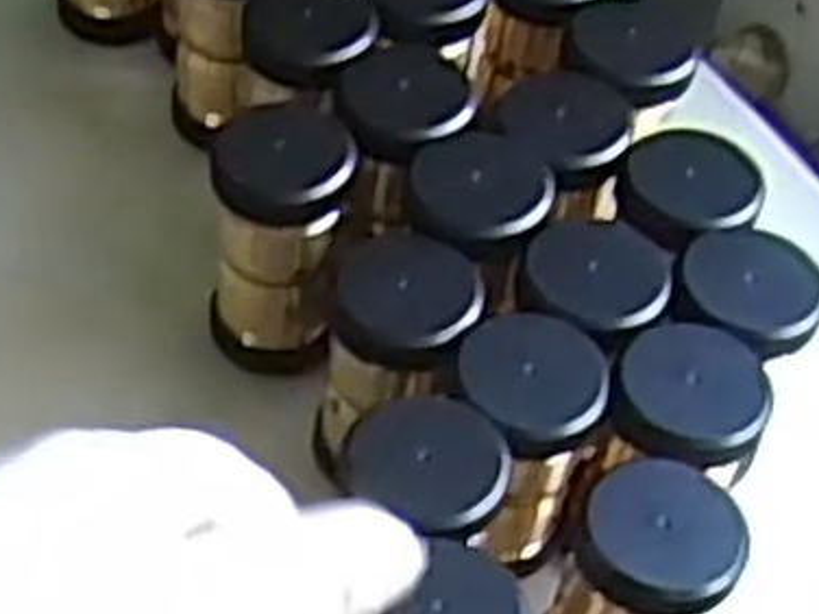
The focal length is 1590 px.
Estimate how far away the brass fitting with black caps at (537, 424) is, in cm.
48.2
